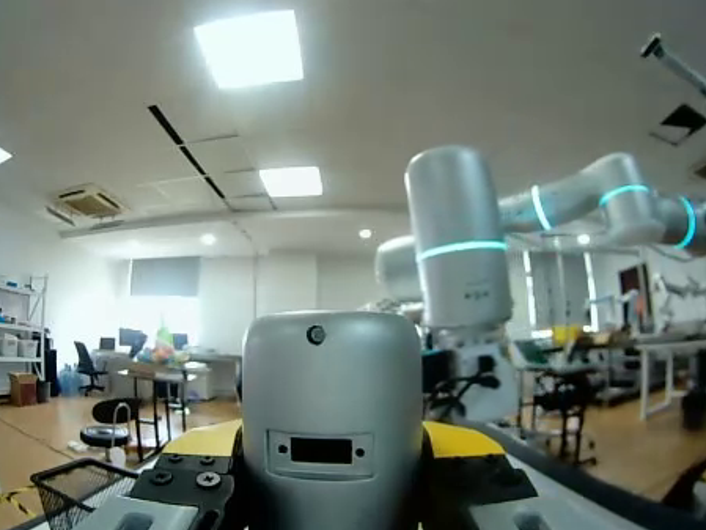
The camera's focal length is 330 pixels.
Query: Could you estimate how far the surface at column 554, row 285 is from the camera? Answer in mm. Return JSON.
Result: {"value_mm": 4378}
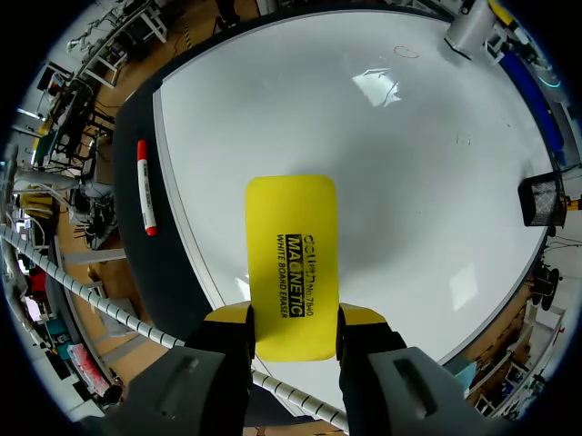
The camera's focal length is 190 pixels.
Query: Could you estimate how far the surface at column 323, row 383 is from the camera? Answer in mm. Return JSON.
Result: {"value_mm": 165}
